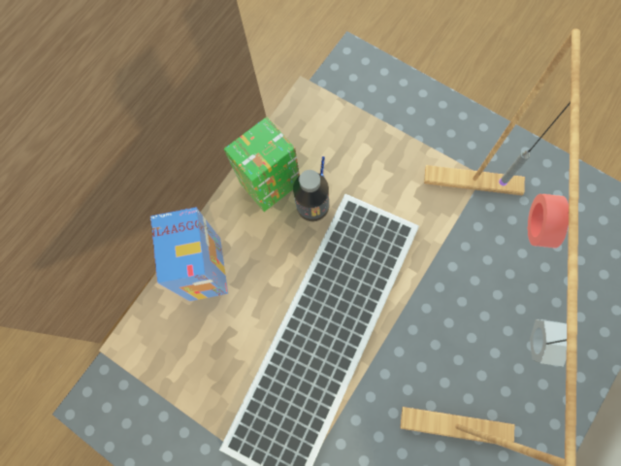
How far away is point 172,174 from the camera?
130.6 cm

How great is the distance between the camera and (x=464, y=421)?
2.453 ft

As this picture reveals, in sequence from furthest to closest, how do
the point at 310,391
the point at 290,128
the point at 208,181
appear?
1. the point at 208,181
2. the point at 290,128
3. the point at 310,391

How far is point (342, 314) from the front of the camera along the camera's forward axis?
0.793 m

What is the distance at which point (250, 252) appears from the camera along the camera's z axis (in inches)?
33.22

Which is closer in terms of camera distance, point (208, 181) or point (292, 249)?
point (292, 249)

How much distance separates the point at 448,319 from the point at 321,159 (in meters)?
0.332

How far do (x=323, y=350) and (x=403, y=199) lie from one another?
0.279m

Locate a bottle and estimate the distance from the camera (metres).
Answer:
[311,195], 0.763 metres

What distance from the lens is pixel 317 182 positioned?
0.746 metres

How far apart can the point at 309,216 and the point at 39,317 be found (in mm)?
717

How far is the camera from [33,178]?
2.941 ft

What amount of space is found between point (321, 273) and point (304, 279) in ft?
0.095

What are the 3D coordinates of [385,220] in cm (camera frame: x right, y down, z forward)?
(12.0, -1.9, 83.1)

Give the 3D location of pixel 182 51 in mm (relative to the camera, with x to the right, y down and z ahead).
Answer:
(-260, -369, 1061)

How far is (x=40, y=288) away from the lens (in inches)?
43.12

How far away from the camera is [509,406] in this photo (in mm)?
763

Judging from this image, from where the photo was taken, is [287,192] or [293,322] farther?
[287,192]

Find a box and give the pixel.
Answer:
[188,254]

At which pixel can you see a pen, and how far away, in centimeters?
[515,167], 62.0 centimeters
